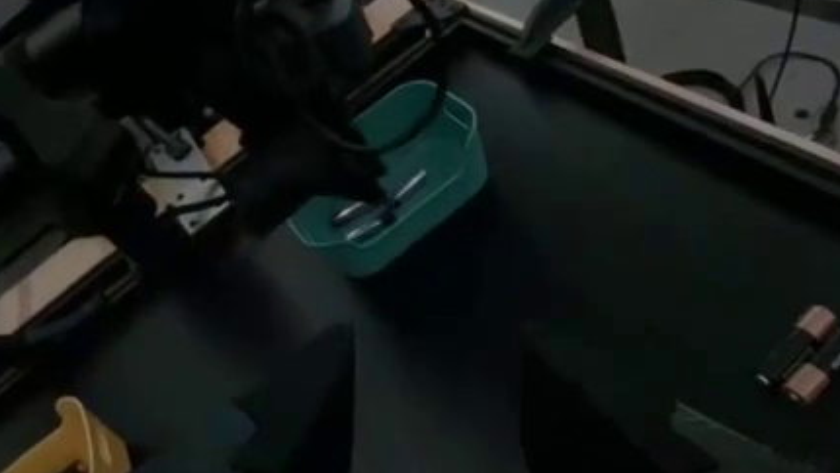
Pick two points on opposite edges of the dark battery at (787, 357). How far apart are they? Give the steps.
Physical size ≈ 5.0 cm
Edges: (764, 385), (827, 310)
Apparent size = √((827 − 764)² + (385 − 310)²) = 98 px
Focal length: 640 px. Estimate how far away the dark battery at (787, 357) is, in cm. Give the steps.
Depth = focal length × physical size / apparent size = 640 × 5.0 / 98 = 32.7 cm
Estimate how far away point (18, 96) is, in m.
0.485
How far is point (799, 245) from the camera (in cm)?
35.2
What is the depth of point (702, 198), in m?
0.398
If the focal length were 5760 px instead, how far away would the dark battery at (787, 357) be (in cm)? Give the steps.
Depth = focal length × physical size / apparent size = 5760 × 5.0 / 98 = 293.9 cm
